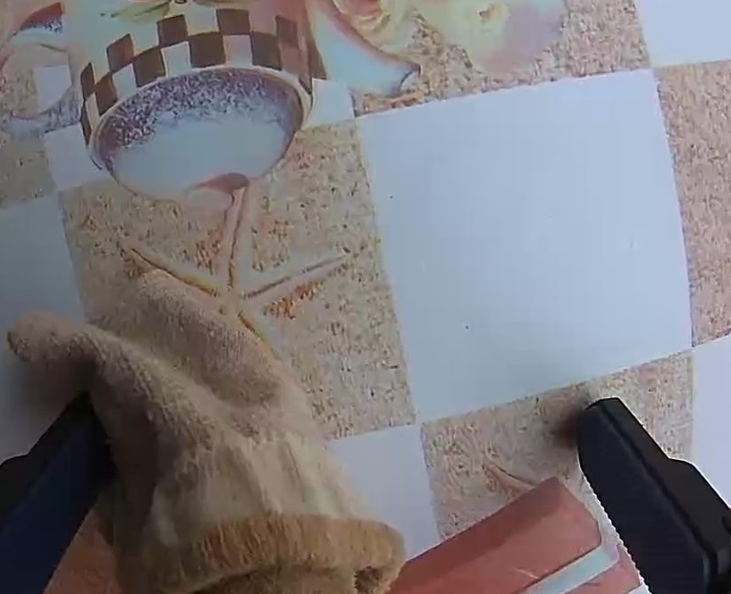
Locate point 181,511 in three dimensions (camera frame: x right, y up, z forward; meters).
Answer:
(-0.029, -0.035, 0.081)

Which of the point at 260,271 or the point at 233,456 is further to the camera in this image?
the point at 260,271

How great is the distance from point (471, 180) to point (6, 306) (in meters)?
0.107

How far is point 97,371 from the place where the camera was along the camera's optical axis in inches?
3.87

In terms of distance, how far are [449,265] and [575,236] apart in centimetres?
2.7

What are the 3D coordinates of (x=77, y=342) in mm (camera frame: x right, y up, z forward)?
(-57, -10, 100)

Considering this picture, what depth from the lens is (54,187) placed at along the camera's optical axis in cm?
10.4

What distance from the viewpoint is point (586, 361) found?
0.112 meters

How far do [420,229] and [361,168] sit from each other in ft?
0.054

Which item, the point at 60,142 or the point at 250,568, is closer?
the point at 250,568

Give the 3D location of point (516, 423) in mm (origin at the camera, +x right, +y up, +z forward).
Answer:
(33, -28, 114)

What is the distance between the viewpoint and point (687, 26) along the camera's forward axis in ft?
0.319

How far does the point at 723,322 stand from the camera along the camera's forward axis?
0.361 feet

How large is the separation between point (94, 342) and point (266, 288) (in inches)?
1.44

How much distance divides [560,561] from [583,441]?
3.7cm

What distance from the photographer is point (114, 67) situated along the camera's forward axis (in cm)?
9.9

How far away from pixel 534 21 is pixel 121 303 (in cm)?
10.4

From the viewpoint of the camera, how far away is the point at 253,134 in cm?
10.2

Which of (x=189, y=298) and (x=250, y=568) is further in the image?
(x=189, y=298)

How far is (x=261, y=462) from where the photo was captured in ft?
0.281

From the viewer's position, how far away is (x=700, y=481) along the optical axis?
0.257ft
